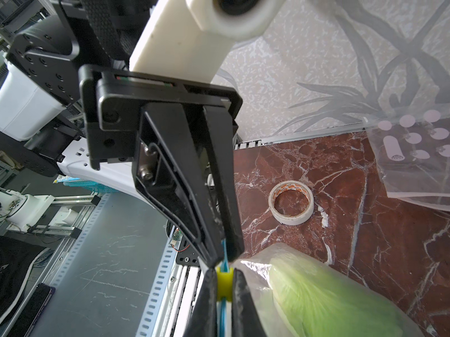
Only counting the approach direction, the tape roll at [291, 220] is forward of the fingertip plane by 9.7in.
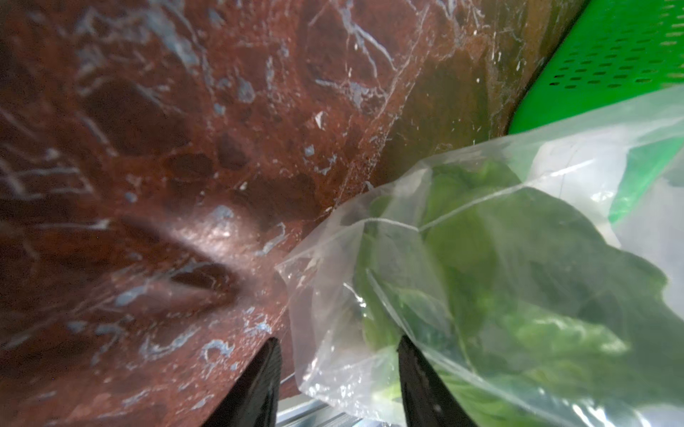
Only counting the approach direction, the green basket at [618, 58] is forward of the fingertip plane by 5.5in.
